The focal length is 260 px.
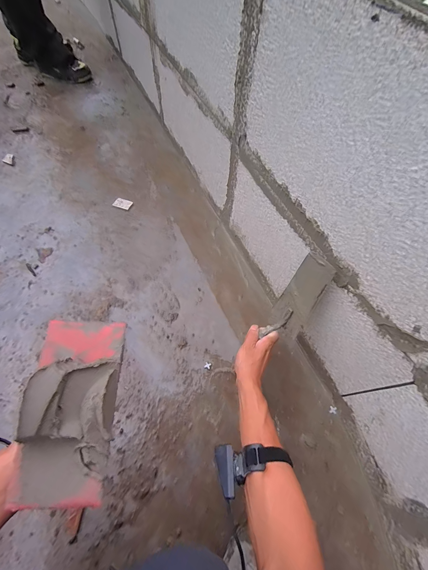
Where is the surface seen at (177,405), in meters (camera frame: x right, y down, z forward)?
(-0.090, 0.298, 0.635)

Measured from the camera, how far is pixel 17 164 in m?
1.110

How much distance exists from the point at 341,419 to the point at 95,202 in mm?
1083

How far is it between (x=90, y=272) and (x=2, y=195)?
0.648 m

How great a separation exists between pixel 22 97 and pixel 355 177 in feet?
6.493

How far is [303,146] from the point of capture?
43.2 centimetres

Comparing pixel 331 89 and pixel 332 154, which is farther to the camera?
pixel 332 154

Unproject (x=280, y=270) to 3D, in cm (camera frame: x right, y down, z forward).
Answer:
(16.9, -3.8, 66.0)

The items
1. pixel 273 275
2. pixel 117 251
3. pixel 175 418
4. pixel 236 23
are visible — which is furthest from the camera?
pixel 117 251

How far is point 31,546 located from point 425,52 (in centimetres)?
96.5

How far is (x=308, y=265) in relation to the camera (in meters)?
0.484

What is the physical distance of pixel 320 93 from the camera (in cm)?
36.4

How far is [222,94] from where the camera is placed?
597mm

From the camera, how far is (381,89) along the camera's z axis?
0.291 metres

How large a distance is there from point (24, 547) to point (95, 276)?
631 mm

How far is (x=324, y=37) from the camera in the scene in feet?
1.079

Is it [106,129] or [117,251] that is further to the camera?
[106,129]

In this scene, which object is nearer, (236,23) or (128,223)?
(236,23)

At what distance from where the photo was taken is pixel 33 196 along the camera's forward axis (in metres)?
1.028

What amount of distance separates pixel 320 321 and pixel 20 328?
80.9cm

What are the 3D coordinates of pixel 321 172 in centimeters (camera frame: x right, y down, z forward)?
(17.3, -18.2, 41.6)

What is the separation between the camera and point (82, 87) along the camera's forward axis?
1.463 m

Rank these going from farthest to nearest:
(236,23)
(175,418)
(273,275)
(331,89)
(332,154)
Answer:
(273,275) > (175,418) > (236,23) > (332,154) > (331,89)
